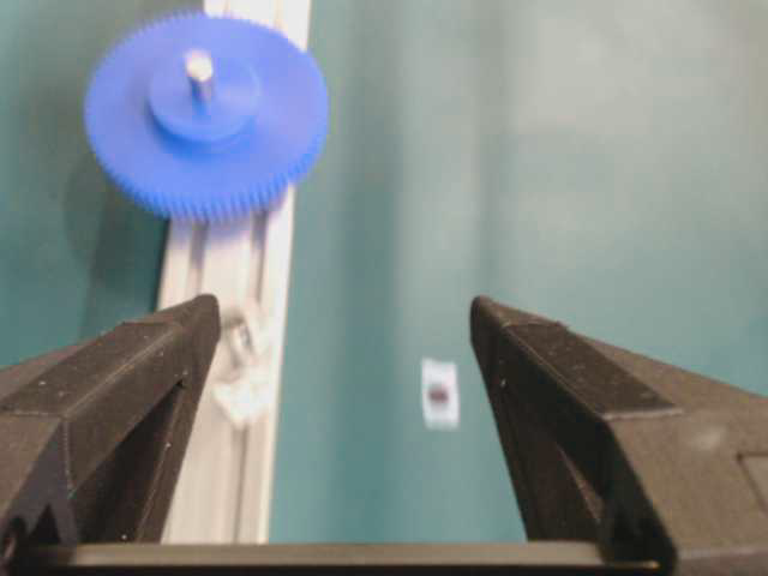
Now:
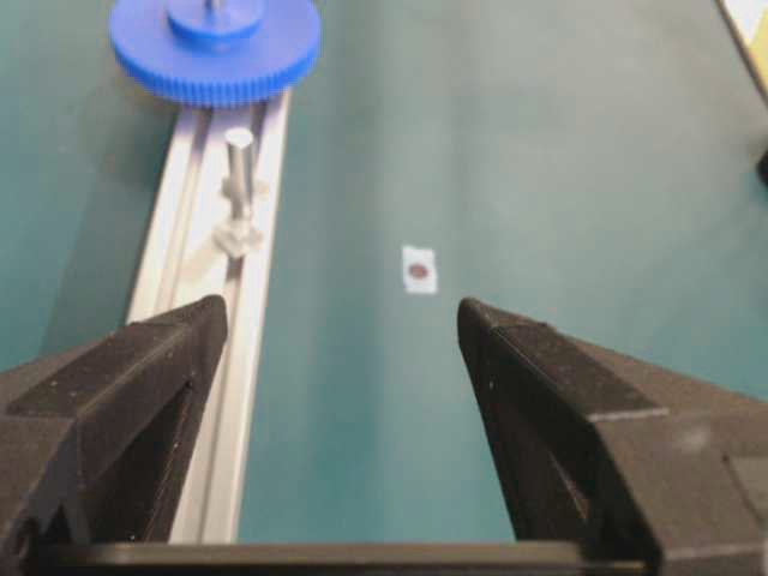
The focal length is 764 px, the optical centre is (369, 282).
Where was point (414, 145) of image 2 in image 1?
[438, 217]
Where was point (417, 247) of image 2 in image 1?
[436, 362]
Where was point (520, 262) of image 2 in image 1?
hidden
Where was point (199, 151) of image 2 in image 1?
[197, 266]
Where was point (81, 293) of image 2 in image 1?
hidden
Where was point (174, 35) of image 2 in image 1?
[158, 133]
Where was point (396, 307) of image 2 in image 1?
[416, 448]
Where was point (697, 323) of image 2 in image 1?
hidden
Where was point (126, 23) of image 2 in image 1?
[102, 117]
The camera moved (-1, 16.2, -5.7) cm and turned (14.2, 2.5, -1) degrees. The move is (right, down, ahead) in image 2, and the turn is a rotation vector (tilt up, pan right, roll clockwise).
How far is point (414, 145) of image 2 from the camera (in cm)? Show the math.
Same point in image 1: (438, 217)
Lens distortion: small
With the camera's turn undone = (438, 217) rotated by (-14.2, -2.5, 1) degrees = (404, 408)
Shift in y = 408 - 145 = 263 px
Pixels from centre = 408 - 282 = 126 px
Depth = (focal length * move down - pixels from centre * move ahead) / shift = (764 * 16.2 - 126 * (-5.7)) / 263 = (12376.8 - (-718.2)) / 263 = 13095 / 263 = 49.8 cm
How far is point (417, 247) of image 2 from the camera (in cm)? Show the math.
Same point in image 1: (436, 362)
Lens distortion: small
With the camera's turn undone = (436, 362) rotated by (-14.2, -2.5, 1) degrees = (402, 563)
Shift in y = 563 - 247 = 316 px
Pixels from centre = 563 - 282 = 281 px
Depth = (focal length * move down - pixels from centre * move ahead) / shift = (764 * 16.2 - 281 * (-5.7)) / 316 = (12376.8 - (-1601.7)) / 316 = 13978.5 / 316 = 44.2 cm
